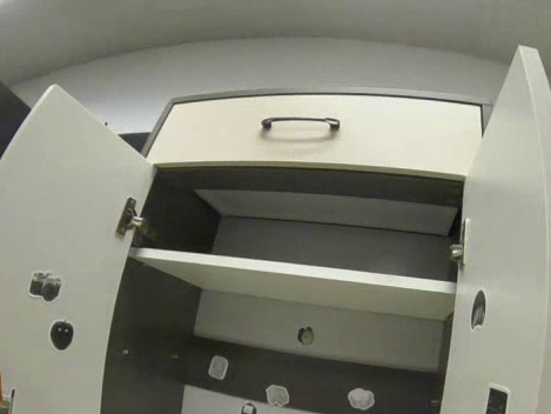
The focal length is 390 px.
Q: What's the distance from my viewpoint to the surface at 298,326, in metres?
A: Approx. 0.645 metres.
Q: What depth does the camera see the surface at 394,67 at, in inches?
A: Approx. 70.0 inches.
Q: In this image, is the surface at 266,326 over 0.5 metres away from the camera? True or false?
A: True.
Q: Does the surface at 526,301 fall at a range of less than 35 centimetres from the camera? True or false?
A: True.
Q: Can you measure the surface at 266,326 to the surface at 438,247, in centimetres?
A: Approx. 35.5 centimetres.
